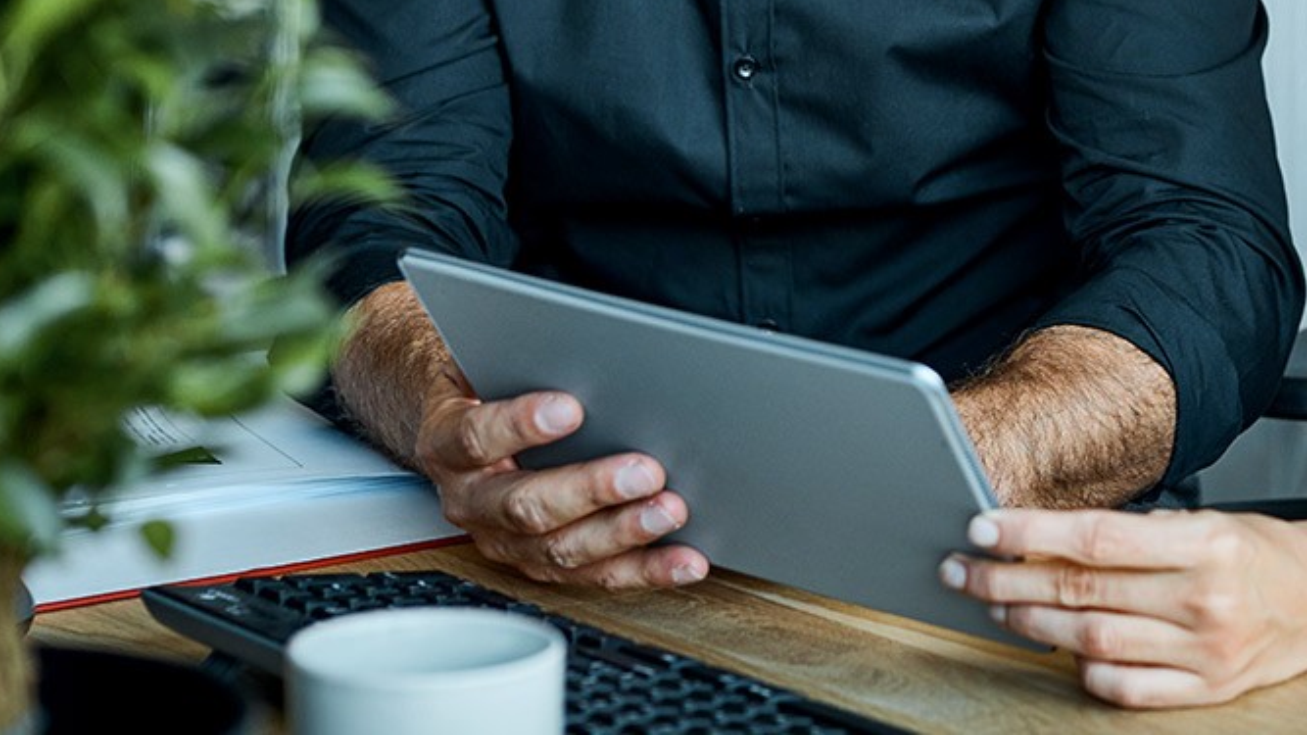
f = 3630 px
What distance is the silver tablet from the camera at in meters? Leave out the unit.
1.38
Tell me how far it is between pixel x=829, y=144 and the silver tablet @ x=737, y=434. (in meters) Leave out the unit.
0.59
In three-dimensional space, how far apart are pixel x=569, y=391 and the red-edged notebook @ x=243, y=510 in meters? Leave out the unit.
0.16
